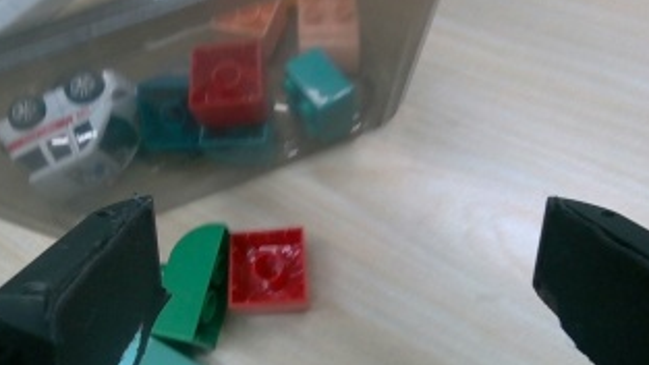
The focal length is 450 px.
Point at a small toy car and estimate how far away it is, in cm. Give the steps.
Pixel: (65, 129)
Edge pixels: (15, 161), (135, 109)
Span in the image = √((135 − 15)² + (161 − 109)²) = 131 px
Actual span ≈ 4.3 cm
Distance = focal length × actual span ÷ span in the image = 450 × 4.3 ÷ 131 = 14.8 cm
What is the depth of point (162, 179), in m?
0.191
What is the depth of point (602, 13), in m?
0.256
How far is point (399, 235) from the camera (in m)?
0.209
